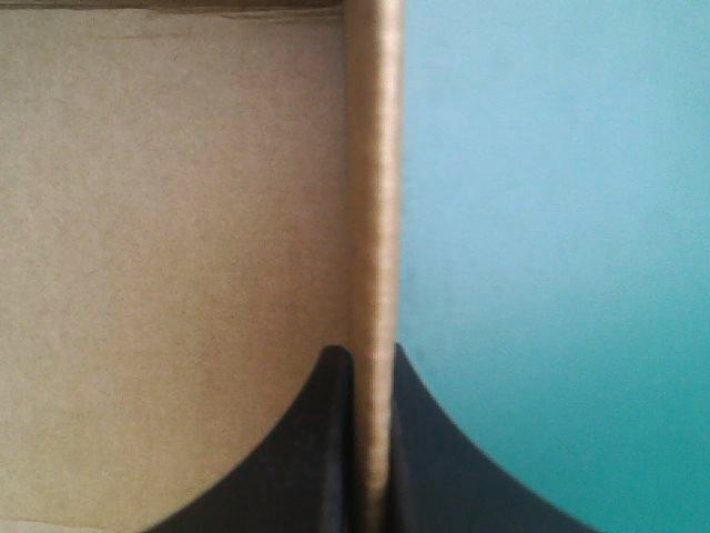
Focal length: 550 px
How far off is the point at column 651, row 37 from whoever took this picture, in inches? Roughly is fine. 7 inches or so.
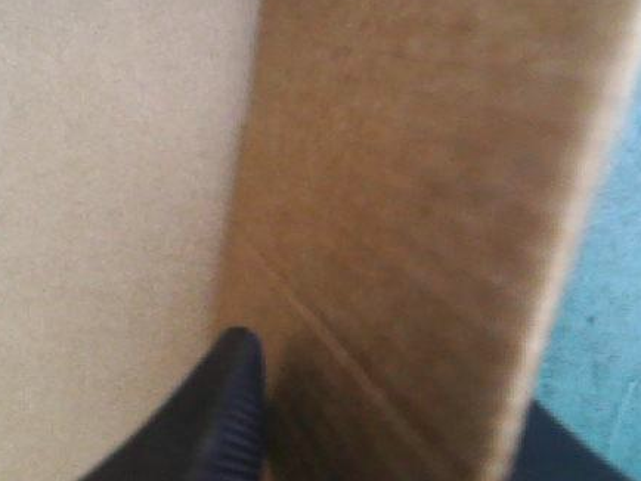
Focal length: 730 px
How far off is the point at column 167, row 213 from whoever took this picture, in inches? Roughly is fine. 7 inches or so.
